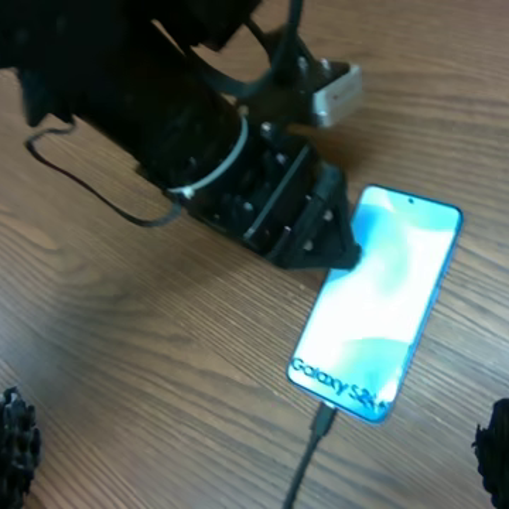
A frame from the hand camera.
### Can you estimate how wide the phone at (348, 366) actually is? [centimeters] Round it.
7cm

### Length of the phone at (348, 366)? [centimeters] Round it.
16cm

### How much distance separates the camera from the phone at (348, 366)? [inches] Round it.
13in

